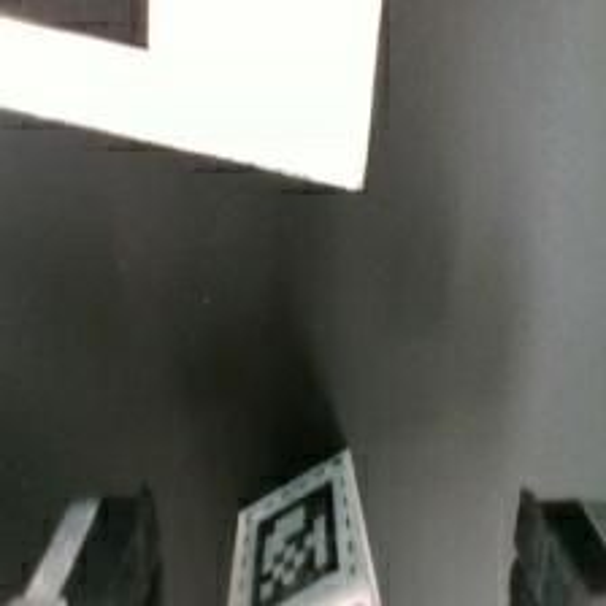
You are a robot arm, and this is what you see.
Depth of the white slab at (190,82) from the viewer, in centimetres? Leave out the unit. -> 9.6
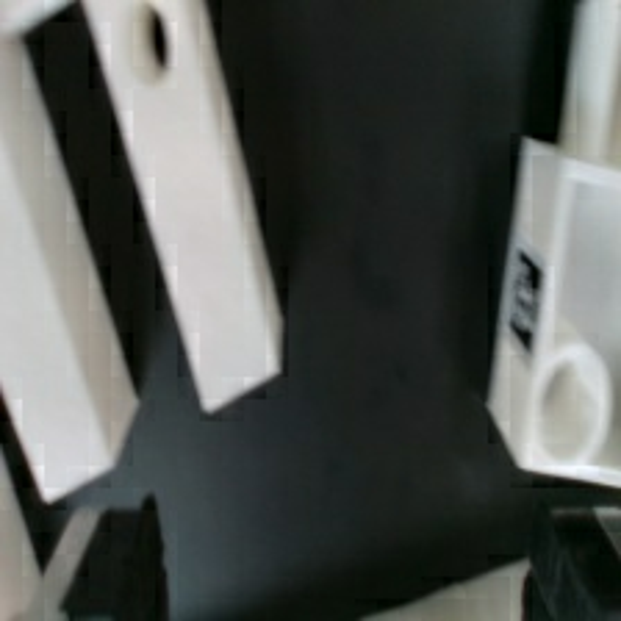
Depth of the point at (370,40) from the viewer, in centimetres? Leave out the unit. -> 17.5
